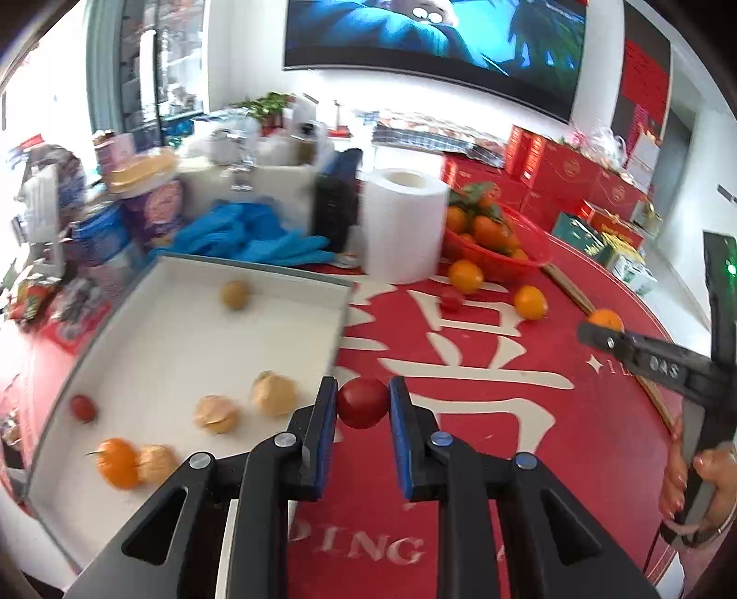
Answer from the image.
Which should you avoid if you want the smaller object, the tangerine at (466, 277) or the white paper roll?
Answer: the white paper roll
Is the arm more likely to bump nearby things while moving the tangerine at (466, 277) than while moving the white paper roll?
Answer: no
Would turning the camera right swing it toward or away from the white tray at (172, 346)?
Answer: away from
